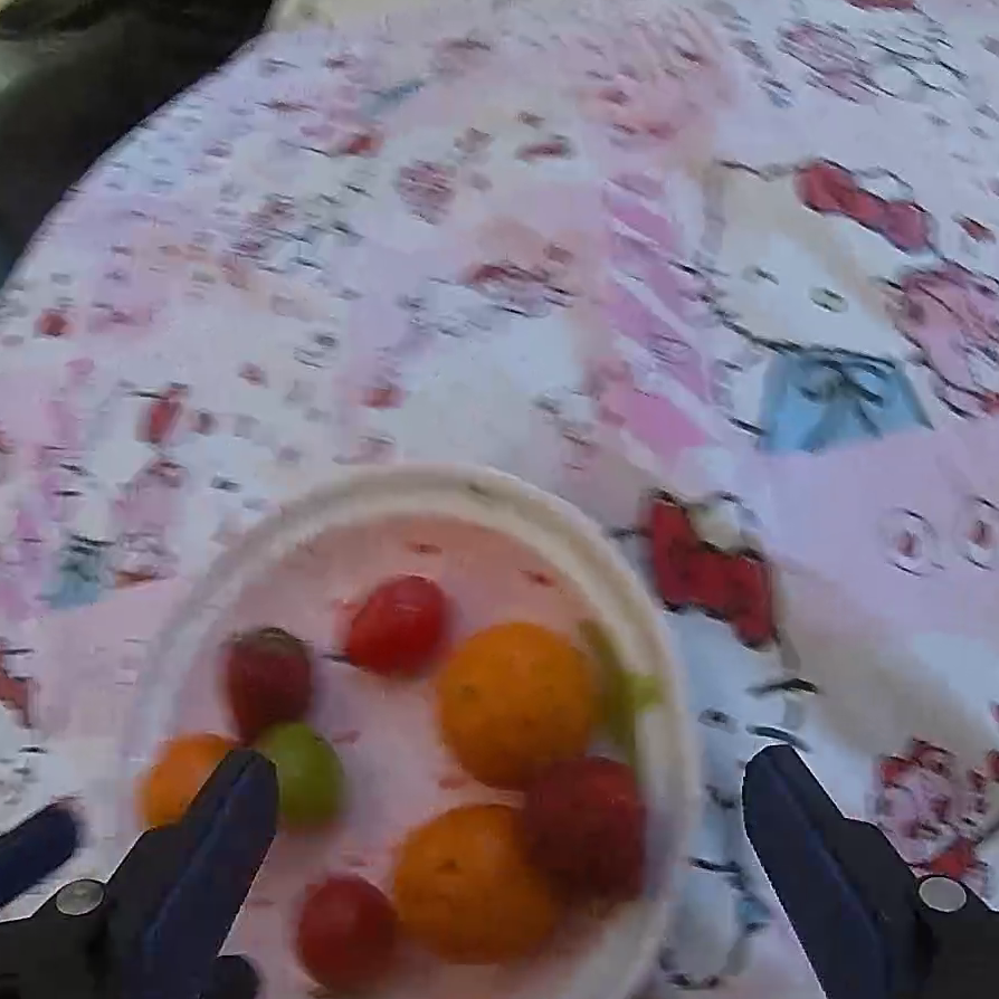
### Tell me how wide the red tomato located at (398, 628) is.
1.1 inches

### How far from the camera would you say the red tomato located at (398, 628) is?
8.0 inches

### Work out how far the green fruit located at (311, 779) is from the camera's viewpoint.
7.5 inches

